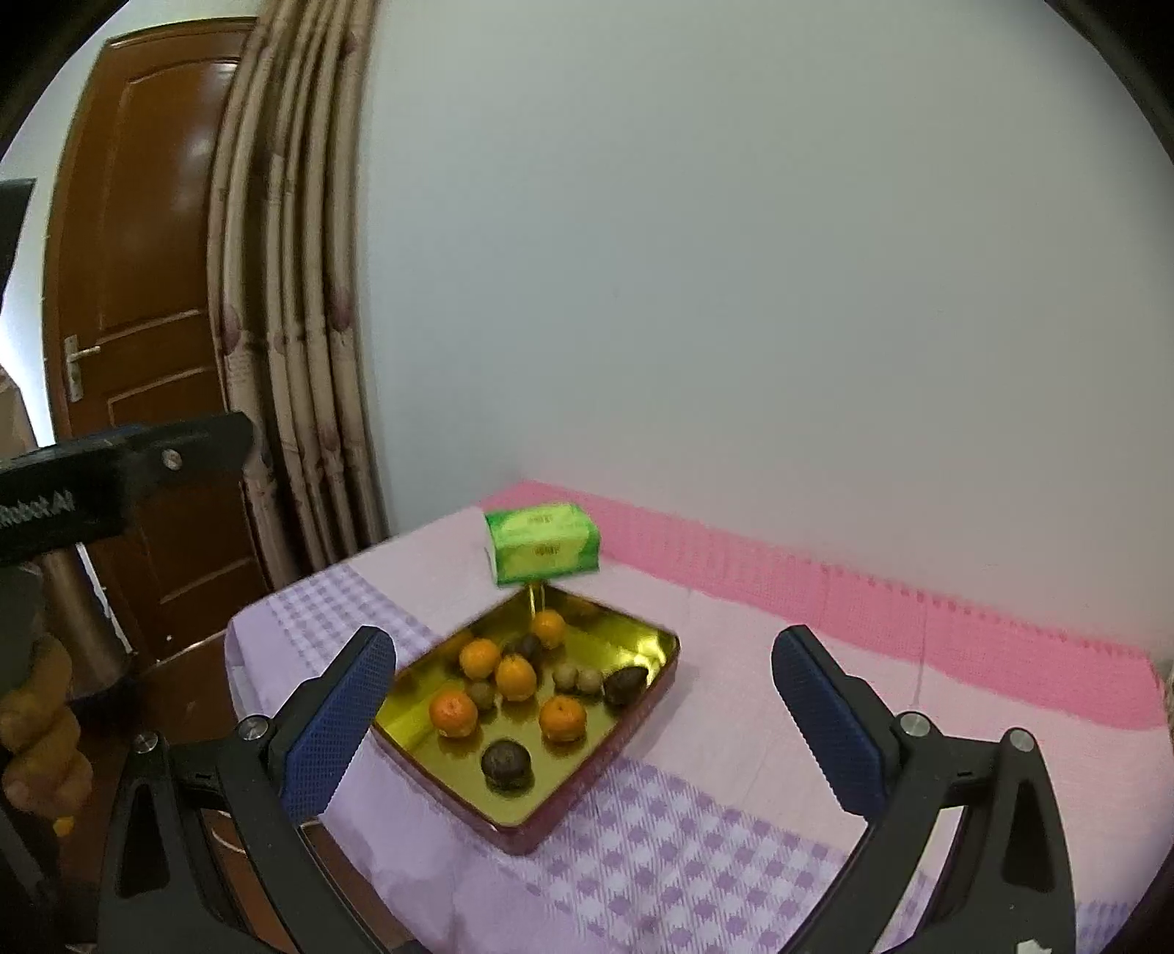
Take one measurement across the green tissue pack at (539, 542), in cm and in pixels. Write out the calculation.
True size: about 13.7 cm
Opposite edges: (487, 549), (599, 535)
Apparent size = sqrt((599 - 487)^2 + (549 - 535)^2) = 113 px
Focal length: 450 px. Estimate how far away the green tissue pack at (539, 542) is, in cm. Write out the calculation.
Depth = focal length * true size / apparent size = 450 * 13.7 / 113 = 54.6 cm
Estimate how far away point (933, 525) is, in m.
0.449
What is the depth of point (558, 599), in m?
0.468
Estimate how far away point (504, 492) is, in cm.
82.0
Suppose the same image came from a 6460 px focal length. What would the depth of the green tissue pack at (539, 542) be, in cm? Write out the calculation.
Depth = focal length * true size / apparent size = 6460 * 13.7 / 113 = 783.2 cm
